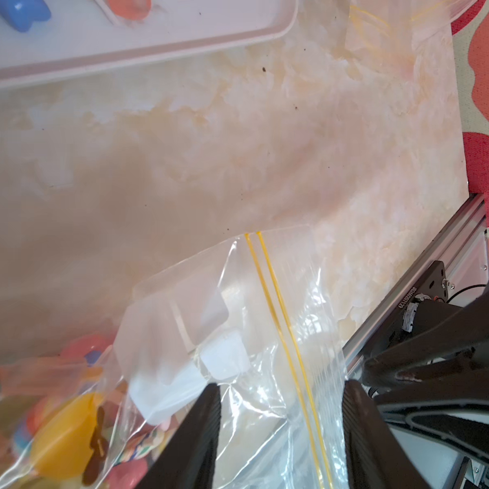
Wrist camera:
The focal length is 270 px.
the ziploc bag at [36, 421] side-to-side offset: 9 centimetres left
